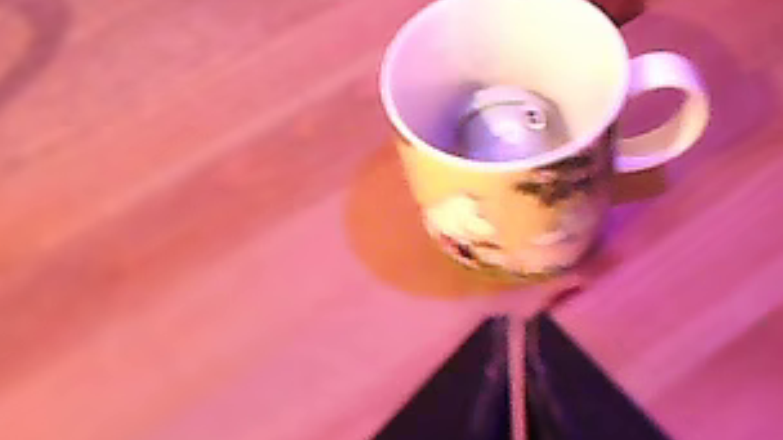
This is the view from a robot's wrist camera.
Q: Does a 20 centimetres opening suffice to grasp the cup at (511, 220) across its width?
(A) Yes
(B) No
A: (A) Yes
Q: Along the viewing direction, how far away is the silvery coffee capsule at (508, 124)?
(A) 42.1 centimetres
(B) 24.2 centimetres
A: (A) 42.1 centimetres
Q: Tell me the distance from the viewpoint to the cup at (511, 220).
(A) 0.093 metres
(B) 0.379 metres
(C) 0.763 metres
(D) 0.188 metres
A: (B) 0.379 metres
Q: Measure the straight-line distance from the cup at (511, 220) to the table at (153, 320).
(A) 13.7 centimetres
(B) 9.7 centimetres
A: (A) 13.7 centimetres
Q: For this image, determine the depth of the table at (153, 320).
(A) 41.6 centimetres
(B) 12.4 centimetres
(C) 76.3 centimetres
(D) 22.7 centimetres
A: (A) 41.6 centimetres
